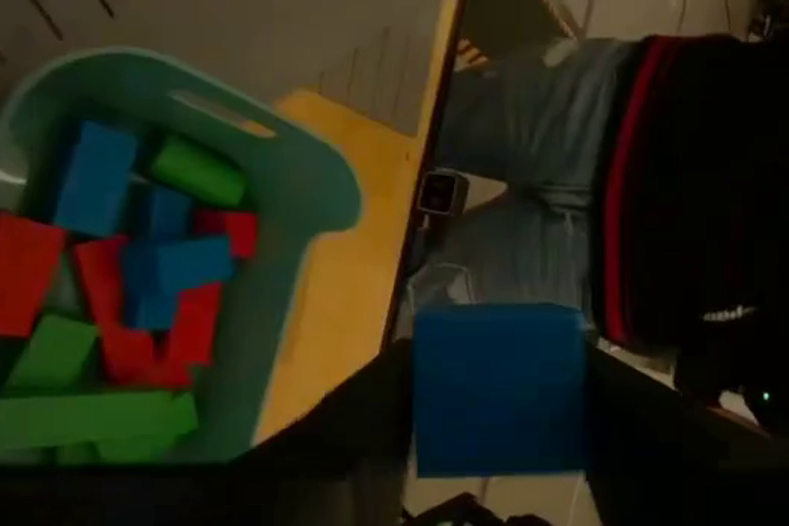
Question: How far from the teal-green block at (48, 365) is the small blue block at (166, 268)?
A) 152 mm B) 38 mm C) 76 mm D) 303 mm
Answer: C

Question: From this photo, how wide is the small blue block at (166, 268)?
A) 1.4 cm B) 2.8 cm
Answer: B

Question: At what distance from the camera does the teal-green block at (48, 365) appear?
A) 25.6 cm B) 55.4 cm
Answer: A

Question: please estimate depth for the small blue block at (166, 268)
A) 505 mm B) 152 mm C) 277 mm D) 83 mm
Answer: C

